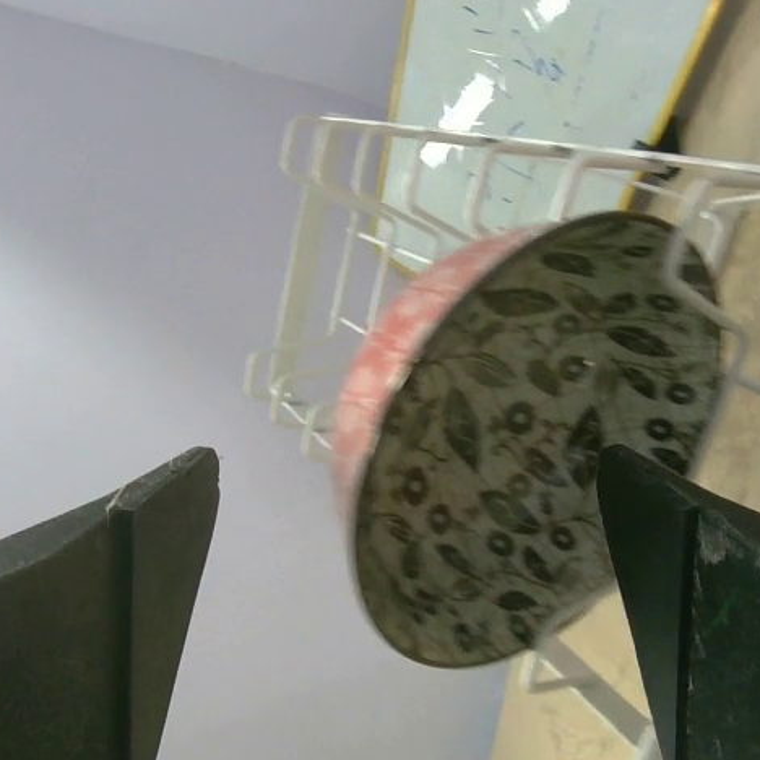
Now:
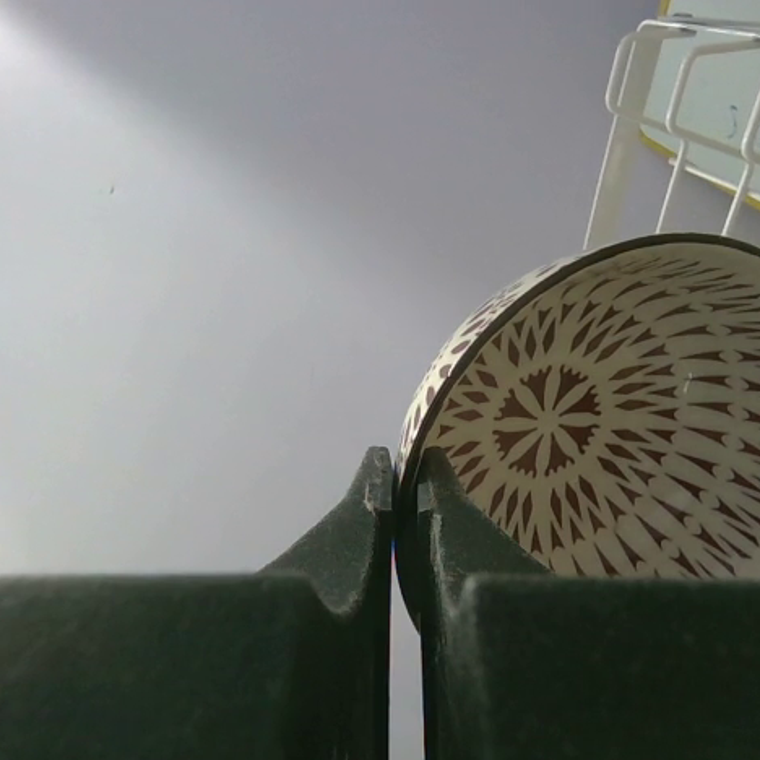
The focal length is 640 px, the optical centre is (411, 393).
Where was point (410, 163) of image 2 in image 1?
[172, 255]
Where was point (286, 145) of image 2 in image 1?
[50, 227]
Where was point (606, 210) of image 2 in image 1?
[302, 270]
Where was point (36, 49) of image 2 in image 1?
out of view
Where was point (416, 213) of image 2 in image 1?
[174, 301]
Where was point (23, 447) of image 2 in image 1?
out of view
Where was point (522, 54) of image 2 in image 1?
[281, 176]
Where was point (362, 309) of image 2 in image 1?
[111, 388]
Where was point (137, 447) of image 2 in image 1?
out of view
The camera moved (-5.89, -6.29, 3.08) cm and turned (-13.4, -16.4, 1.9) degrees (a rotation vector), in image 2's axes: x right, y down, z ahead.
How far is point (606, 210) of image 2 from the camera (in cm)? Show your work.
Match in image 1: (302, 270)
Lens distortion: small
Without the rotation = (302, 270) rotated by (13.4, 16.4, -1.9) degrees = (479, 106)
Parallax in x = 479 - 606 = -127 px
Pixels from centre = 479 - 411 = 68 px
Depth = (focal length * move right - pixels from centre * move ahead) / parallax = (640 * (-5.89) - 68 * 3.08) / (-127) = (-3769.6 - 209.44) / (-127) = -3979.04 / (-127) = 31.3 cm
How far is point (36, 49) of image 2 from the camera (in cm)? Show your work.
Match in image 1: out of view, so can't triangulate
Depth by eye: about 66.7 cm
